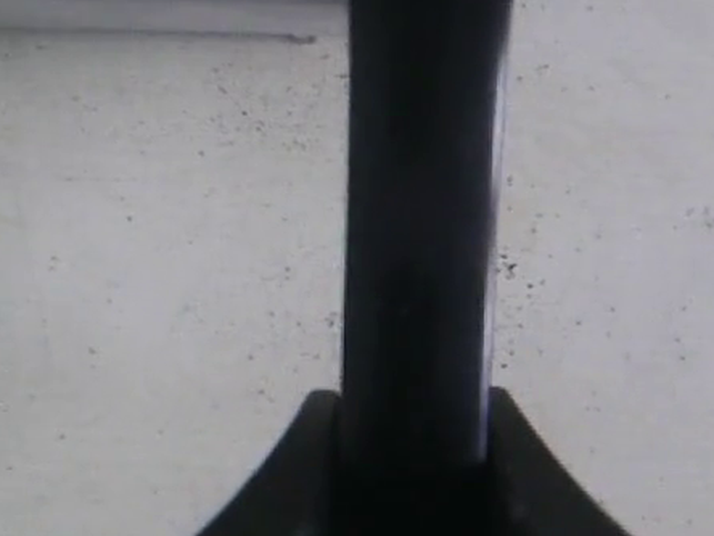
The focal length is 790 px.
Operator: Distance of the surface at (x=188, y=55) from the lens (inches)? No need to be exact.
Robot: Approx. 6 in
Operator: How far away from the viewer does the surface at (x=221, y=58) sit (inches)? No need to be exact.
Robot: Approx. 6 in
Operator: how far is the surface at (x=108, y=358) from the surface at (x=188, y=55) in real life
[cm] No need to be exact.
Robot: Approx. 6 cm
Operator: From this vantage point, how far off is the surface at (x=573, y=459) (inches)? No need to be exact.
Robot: Approx. 6 in
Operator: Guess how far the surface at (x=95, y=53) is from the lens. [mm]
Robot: Approx. 162 mm
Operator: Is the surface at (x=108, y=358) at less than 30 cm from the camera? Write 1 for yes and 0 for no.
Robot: 1
